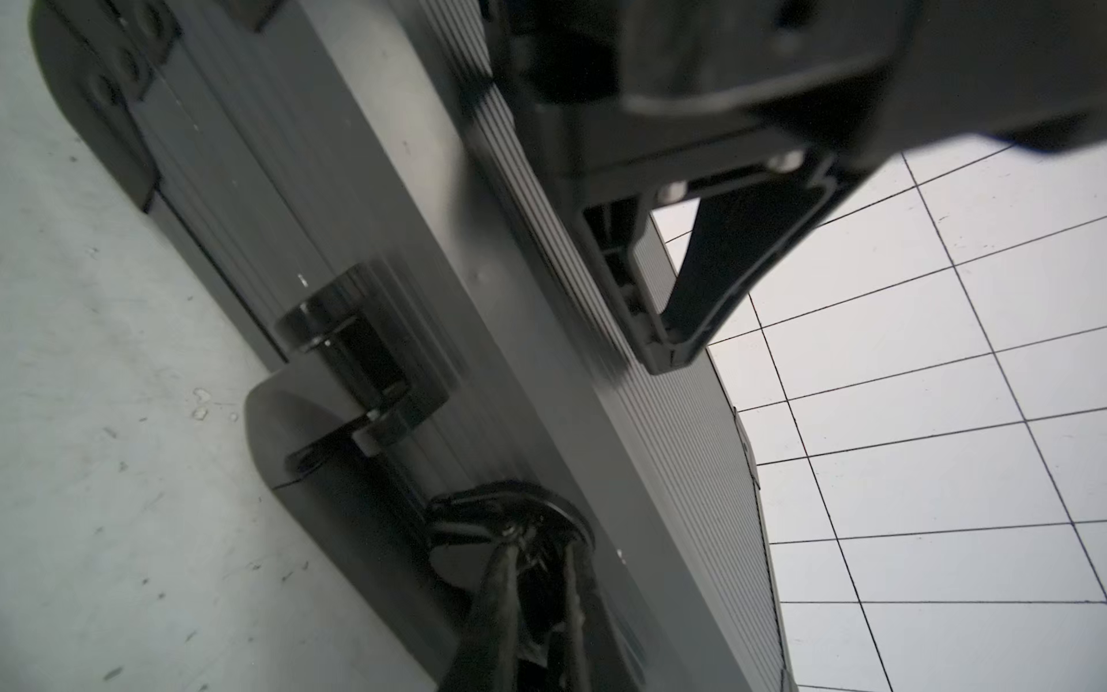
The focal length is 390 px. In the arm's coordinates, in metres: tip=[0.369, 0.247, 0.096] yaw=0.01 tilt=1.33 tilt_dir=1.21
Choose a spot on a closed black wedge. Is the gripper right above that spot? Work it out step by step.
Closed black wedge: pixel (675, 357)
Where the gripper would land: (540, 564)
Offset right in the image ≈ 0.013 m
Offset up in the image ≈ 0.051 m
Image right, in the arm's axes = (cos(yaw), sin(yaw)) = (cos(0.01), sin(0.01)) = (1.000, 0.010)
Image up, in the arm's axes = (-sin(yaw), cos(yaw)) = (-0.010, 1.000)
Move = offset right × image right + offset up × image up = 0.013 × (1.000, 0.010) + 0.051 × (-0.010, 1.000) = (0.012, 0.051) m
Target = tip + move = (0.369, 0.247) + (0.012, 0.051) = (0.381, 0.298) m
Length of the move = √(0.012² + 0.051²) = 0.052 m
Lined up (within 0.02 m)? 0.052 ≥ 0.02, so no
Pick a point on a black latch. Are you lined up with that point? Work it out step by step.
Black latch: pixel (508, 508)
Where the gripper would land: (540, 564)
Offset right in the image ≈ -0.010 m
Offset up in the image ≈ 0.010 m
Image right, in the arm's axes = (cos(yaw), sin(yaw)) = (cos(0.01), sin(0.01)) = (1.000, 0.010)
Image up, in the arm's axes = (-sin(yaw), cos(yaw)) = (-0.010, 1.000)
Move = offset right × image right + offset up × image up = -0.010 × (1.000, 0.010) + 0.010 × (-0.010, 1.000) = (-0.010, 0.010) m
Target = tip + move = (0.369, 0.247) + (-0.010, 0.010) = (0.359, 0.257) m
Length of the move = √((-0.010)² + 0.010²) = 0.014 m
Lined up (within 0.02 m)? 0.014 < 0.02, so yes
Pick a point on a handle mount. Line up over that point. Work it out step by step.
Handle mount: pixel (360, 354)
Where the gripper would land: (540, 564)
Offset right in the image ≈ -0.056 m
Offset up in the image ≈ 0.029 m
Image right, in the arm's axes = (cos(yaw), sin(yaw)) = (cos(0.01), sin(0.01)) = (1.000, 0.010)
Image up, in the arm's axes = (-sin(yaw), cos(yaw)) = (-0.010, 1.000)
Move = offset right × image right + offset up × image up = -0.056 × (1.000, 0.010) + 0.029 × (-0.010, 1.000) = (-0.056, 0.028) m
Target = tip + move = (0.369, 0.247) + (-0.056, 0.028) = (0.313, 0.275) m
Length of the move = √((-0.056)² + 0.028²) = 0.063 m
Already lined up (within 0.02 m)? 0.063 ≥ 0.02, so no
